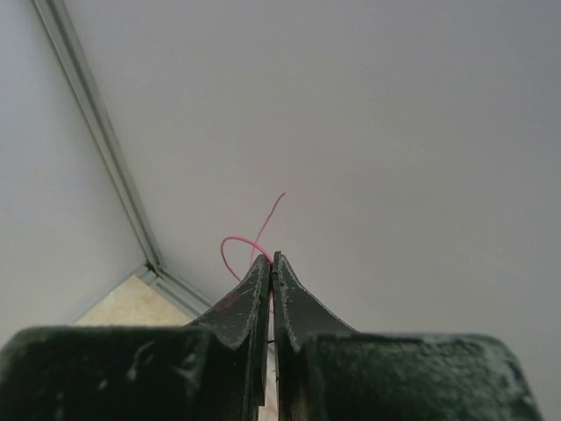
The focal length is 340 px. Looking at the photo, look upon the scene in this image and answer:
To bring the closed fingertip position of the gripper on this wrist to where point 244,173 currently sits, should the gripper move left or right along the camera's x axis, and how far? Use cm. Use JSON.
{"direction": "left", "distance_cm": 4.3}

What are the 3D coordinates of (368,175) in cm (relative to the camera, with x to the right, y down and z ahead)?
(8.9, -3.8, 34.5)

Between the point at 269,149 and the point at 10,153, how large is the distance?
0.40 m

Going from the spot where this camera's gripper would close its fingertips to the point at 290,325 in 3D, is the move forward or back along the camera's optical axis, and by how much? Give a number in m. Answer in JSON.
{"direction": "back", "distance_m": 0.075}

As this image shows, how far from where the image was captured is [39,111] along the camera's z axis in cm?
51.3

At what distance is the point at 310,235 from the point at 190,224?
285 millimetres

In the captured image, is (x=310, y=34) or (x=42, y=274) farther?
(x=42, y=274)

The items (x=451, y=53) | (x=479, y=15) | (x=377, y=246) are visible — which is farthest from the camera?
(x=377, y=246)

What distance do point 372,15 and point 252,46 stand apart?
12.6cm

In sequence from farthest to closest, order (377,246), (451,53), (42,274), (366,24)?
1. (42,274)
2. (377,246)
3. (366,24)
4. (451,53)

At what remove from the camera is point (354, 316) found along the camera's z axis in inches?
19.37

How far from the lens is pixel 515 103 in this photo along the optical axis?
24.2 cm

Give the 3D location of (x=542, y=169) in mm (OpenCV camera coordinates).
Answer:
(195, -33, 253)

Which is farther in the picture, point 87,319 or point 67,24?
point 87,319

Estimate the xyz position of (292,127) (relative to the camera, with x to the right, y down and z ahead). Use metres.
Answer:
(0.013, -0.092, 0.369)

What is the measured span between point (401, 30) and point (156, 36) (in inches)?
11.56

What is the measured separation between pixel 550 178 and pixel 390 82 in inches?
5.54

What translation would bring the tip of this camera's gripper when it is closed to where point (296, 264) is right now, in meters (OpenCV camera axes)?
(0.028, 0.054, 0.355)

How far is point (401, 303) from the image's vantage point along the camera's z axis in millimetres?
418

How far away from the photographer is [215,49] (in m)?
0.37

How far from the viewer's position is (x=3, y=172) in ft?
1.67

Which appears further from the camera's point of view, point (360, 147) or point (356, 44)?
point (360, 147)

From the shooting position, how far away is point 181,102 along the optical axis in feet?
1.48

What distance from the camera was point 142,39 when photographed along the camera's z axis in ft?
1.40

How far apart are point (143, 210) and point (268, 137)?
45.0 centimetres

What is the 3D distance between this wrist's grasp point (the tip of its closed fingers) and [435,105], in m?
0.21

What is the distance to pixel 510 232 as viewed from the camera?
292 mm
